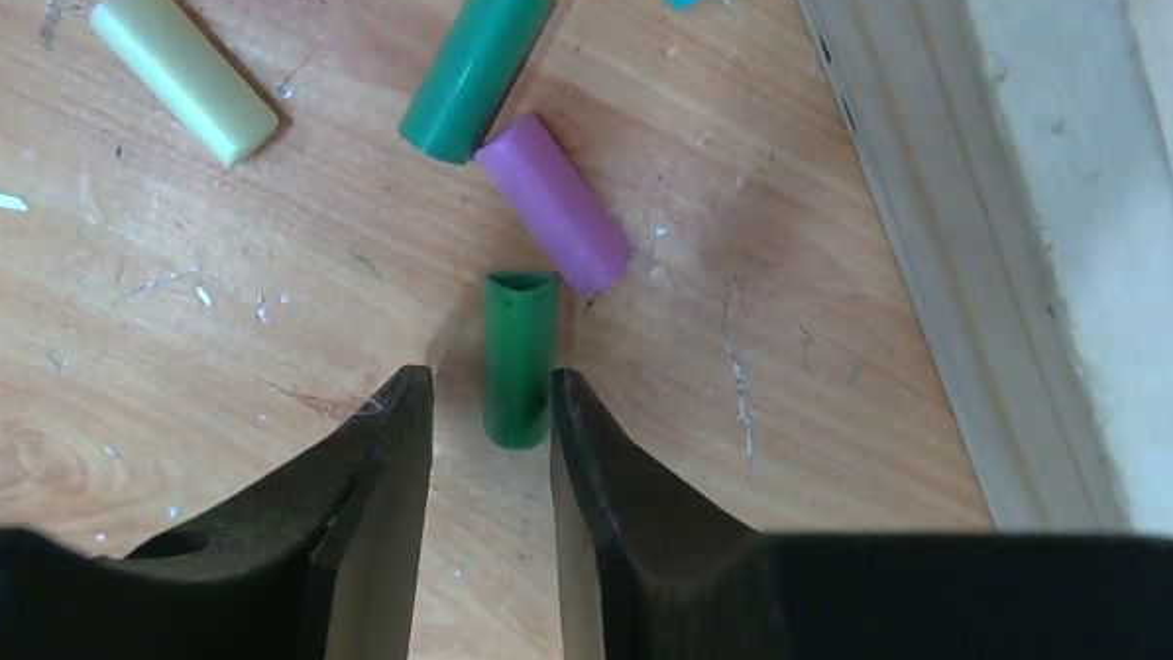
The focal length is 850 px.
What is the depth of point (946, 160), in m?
0.111
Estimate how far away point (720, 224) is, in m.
0.149
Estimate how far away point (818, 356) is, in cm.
15.6
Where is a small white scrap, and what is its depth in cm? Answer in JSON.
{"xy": [8, 203], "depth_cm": 14.6}
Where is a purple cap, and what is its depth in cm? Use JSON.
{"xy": [553, 199], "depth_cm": 13.7}
